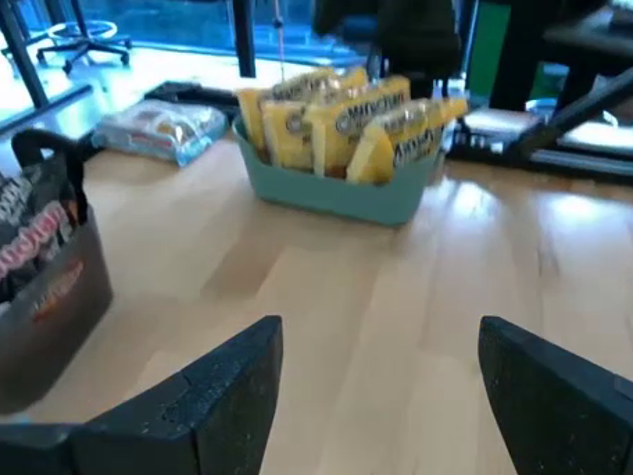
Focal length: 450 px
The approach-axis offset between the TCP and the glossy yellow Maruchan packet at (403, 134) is 32.6 cm.
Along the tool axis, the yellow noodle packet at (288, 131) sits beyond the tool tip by 34.7 cm.
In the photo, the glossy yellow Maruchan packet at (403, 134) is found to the right of the gripper.
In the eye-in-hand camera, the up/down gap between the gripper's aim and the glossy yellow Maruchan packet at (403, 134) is 1.9 cm up.
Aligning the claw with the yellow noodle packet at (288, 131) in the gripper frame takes 5.9 cm left and 1.9 cm up.
